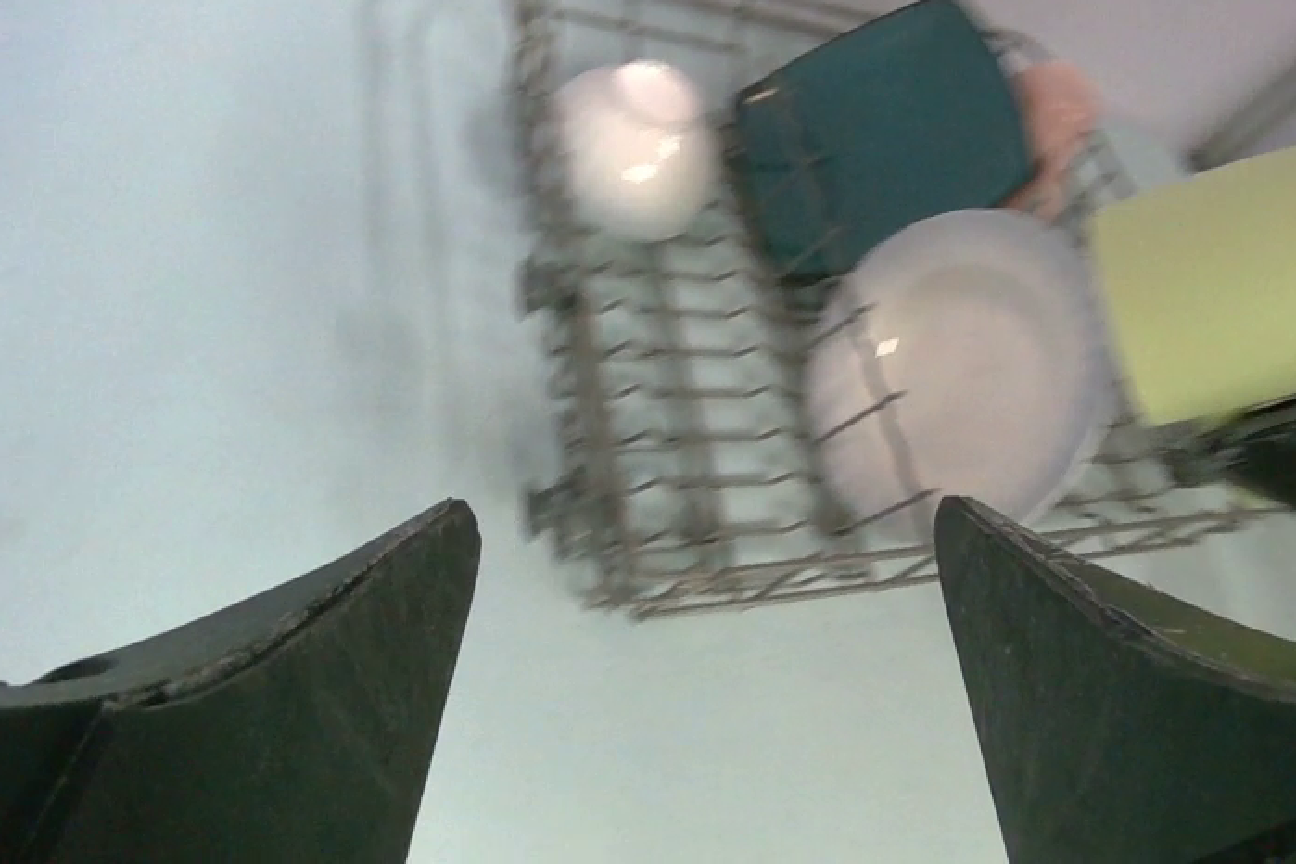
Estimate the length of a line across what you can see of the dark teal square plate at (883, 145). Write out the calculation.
Actual size ~ 18.3 cm
Opposite edges: (745, 195), (1007, 81)
Size in the image = sqrt((1007 - 745)**2 + (195 - 81)**2) = 286 px
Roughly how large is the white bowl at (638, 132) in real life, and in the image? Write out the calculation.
Actual size ~ 10.2 cm
Opposite edges: (625, 65), (657, 240)
Size in the image = sqrt((657 - 625)**2 + (240 - 65)**2) = 178 px
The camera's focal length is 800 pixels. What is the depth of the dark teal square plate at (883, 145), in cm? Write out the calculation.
Distance from the camera = focal length * actual size / size in the image = 800 * 18.3 / 286 = 51.2 cm
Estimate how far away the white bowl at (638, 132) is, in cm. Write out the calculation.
Distance from the camera = focal length * actual size / size in the image = 800 * 10.2 / 178 = 45.8 cm
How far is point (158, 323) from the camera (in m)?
0.38
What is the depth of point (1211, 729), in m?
0.07
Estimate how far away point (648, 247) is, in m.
0.52
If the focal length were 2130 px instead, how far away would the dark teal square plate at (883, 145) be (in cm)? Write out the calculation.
Distance from the camera = focal length * actual size / size in the image = 2130 * 18.3 / 286 = 136.3 cm
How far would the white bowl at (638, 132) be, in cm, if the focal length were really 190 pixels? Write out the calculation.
Distance from the camera = focal length * actual size / size in the image = 190 * 10.2 / 178 = 10.9 cm
